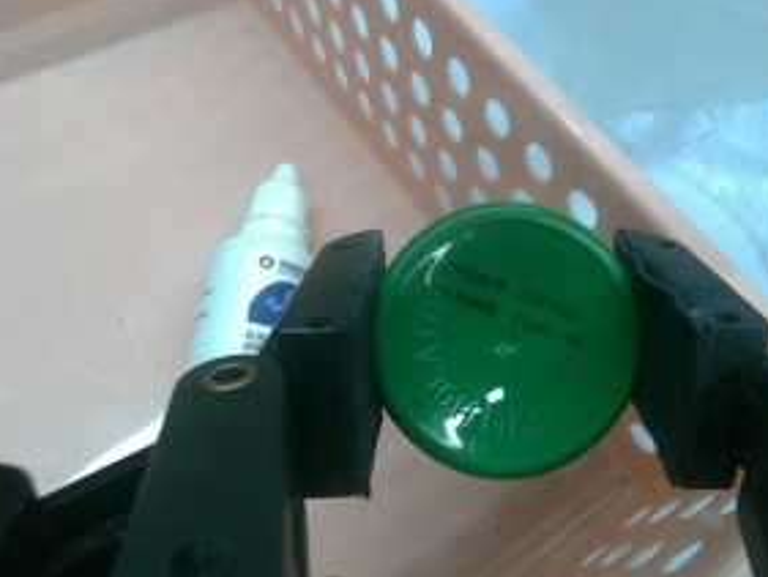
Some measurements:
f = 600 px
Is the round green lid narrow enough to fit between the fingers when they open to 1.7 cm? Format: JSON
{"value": false}

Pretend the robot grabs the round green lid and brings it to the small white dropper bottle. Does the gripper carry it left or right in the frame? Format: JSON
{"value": "left"}

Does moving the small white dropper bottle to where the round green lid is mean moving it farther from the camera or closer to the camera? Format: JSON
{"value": "closer"}

